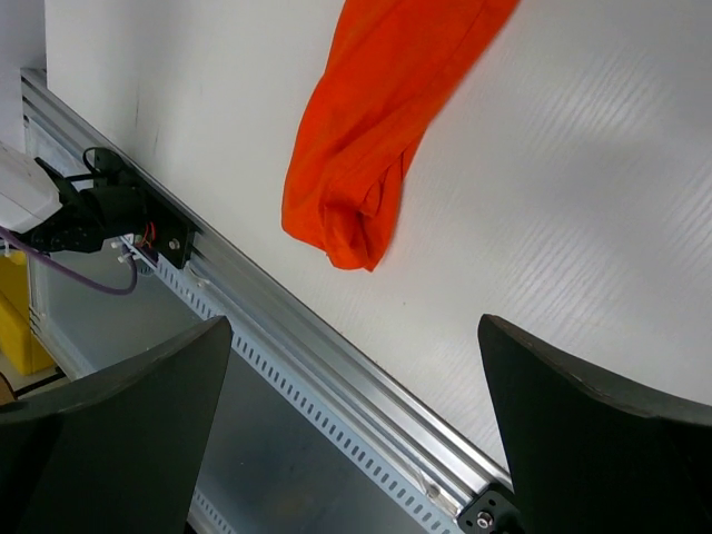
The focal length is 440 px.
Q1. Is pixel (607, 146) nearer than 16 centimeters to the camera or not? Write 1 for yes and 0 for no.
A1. 0

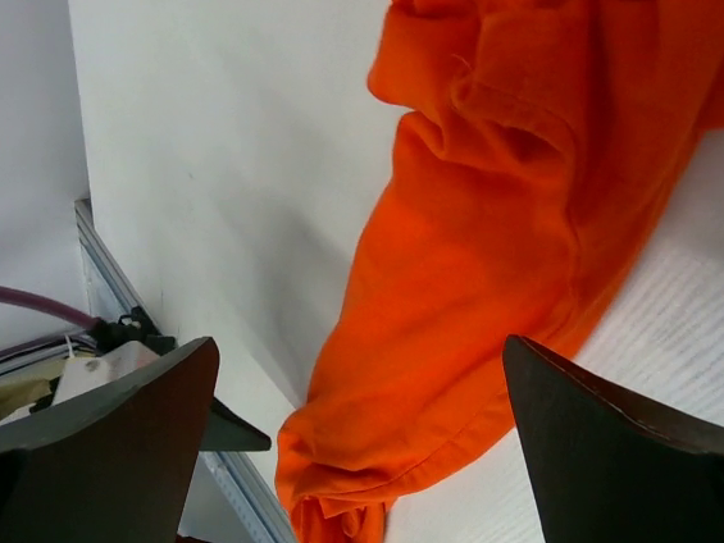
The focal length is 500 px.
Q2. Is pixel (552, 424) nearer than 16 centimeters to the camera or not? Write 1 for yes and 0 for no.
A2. 1

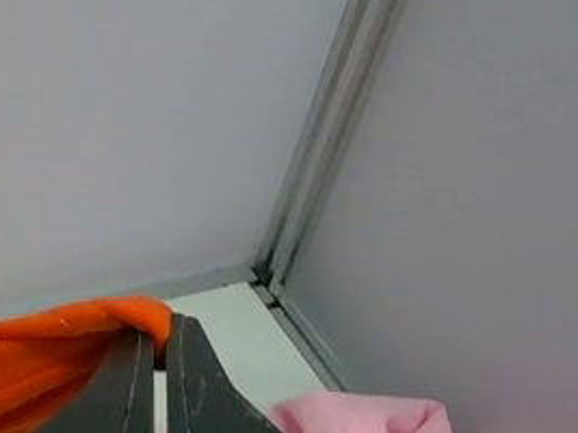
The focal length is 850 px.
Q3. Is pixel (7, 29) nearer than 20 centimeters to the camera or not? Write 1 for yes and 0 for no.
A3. 0

